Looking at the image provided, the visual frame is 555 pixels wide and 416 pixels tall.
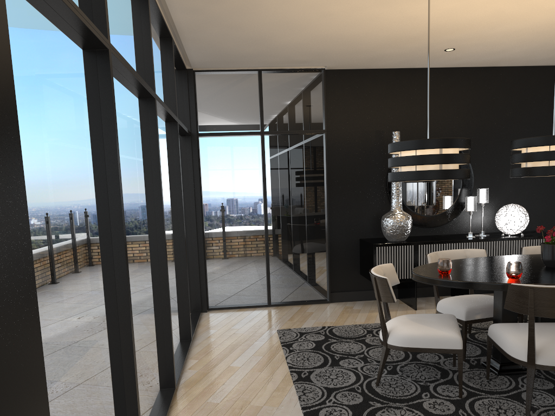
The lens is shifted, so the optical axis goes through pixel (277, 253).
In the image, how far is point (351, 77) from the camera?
5.52 meters

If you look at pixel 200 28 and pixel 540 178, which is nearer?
pixel 200 28

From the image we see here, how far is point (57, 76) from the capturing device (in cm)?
158

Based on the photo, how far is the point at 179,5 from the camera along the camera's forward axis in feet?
11.3

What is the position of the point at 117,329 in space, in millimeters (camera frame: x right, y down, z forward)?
(-723, 341, 2166)

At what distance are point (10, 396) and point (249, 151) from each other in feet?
15.8

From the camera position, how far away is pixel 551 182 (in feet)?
19.3

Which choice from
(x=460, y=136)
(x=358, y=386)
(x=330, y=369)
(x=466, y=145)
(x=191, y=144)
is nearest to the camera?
(x=466, y=145)

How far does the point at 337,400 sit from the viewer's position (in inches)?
123

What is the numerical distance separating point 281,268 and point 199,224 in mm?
1103

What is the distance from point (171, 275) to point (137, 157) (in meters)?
1.28

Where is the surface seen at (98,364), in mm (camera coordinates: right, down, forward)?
(-697, 430, 1863)

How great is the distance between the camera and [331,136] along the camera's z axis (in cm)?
558

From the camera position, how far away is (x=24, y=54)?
134cm

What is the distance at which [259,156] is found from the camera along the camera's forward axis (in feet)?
18.1

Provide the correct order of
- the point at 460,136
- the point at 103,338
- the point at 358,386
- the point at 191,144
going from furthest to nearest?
the point at 460,136
the point at 191,144
the point at 358,386
the point at 103,338

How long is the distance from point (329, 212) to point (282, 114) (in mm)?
1263

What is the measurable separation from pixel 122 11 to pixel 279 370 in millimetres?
2627

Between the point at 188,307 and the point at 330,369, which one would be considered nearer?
the point at 330,369

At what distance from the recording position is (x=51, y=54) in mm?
1539

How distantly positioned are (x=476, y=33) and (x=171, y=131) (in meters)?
2.90

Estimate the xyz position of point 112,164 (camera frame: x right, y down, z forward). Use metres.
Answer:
(-0.72, -0.39, 2.09)

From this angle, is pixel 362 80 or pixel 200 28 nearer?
pixel 200 28
